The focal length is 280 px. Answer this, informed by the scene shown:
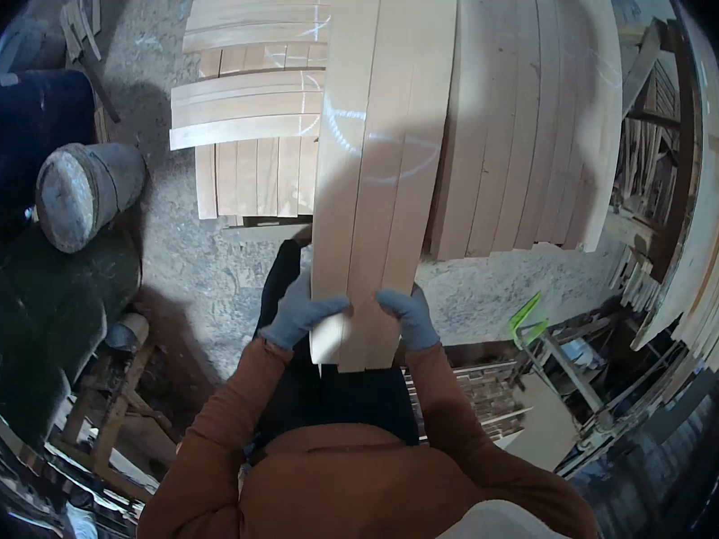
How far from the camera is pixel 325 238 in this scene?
317mm

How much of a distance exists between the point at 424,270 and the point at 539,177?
85.7cm

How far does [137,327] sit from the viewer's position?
991mm

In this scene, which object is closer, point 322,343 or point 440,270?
point 322,343

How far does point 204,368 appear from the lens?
1.335 m

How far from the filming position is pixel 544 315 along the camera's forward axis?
1461 millimetres

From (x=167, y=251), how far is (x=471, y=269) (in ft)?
4.419

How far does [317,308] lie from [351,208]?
133 millimetres

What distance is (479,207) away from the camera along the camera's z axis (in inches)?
13.24

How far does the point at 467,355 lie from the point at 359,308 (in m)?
1.367

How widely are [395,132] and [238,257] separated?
895mm

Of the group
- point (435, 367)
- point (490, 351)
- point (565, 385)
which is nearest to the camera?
point (435, 367)

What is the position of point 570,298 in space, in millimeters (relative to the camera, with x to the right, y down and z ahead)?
(1474, 196, 1500)

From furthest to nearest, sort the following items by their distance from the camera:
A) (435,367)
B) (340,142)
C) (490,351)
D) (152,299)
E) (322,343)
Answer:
(490,351), (152,299), (322,343), (435,367), (340,142)

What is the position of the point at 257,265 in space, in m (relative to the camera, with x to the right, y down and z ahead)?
(-0.401, -0.017, 1.032)

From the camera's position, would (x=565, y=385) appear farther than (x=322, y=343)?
Yes

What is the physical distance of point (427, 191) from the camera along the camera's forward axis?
1.013 ft

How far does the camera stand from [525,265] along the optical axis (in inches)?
50.15

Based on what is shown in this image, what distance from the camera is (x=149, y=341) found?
3.499 ft

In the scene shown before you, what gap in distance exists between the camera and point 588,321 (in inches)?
67.35

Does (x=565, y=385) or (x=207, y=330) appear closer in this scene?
(x=207, y=330)

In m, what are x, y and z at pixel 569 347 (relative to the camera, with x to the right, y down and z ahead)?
(1.514, 0.556, 1.503)

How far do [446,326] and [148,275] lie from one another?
1.491 meters
